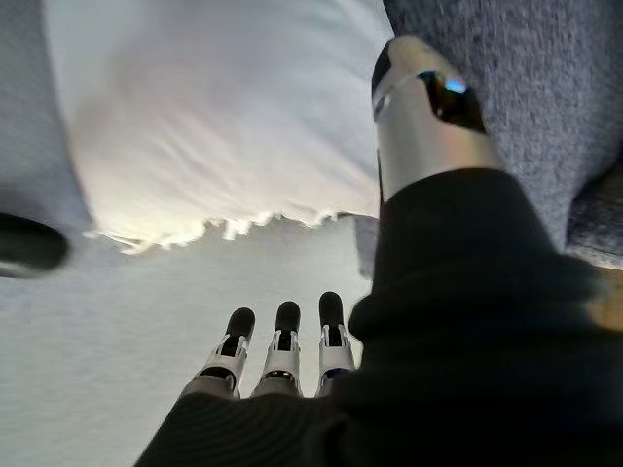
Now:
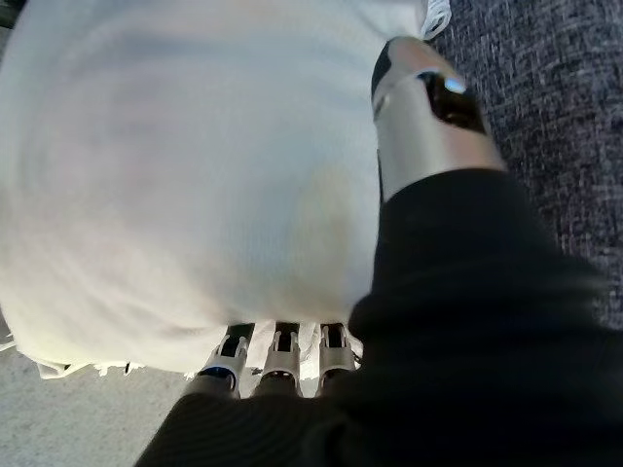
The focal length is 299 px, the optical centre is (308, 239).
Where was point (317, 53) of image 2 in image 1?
out of view
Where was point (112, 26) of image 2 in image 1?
out of view
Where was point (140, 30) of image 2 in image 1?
out of view
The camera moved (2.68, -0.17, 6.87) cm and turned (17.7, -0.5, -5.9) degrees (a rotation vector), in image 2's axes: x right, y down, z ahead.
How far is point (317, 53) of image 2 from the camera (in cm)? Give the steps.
In image 1: out of view, so can't triangulate
Depth ≈ 13.7 cm
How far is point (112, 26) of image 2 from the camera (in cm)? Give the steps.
In image 1: out of view, so can't triangulate
Depth ≈ 16.1 cm
